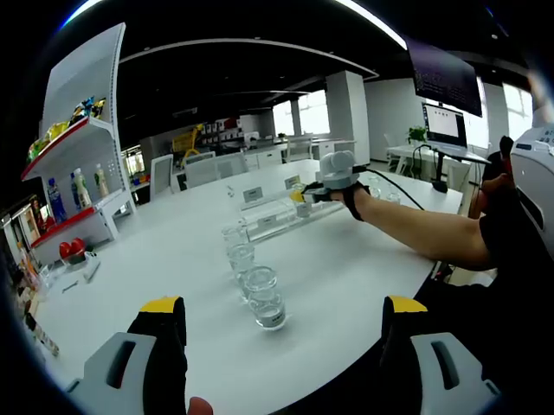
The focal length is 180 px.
rack (x, y): (273, 216)
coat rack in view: nope
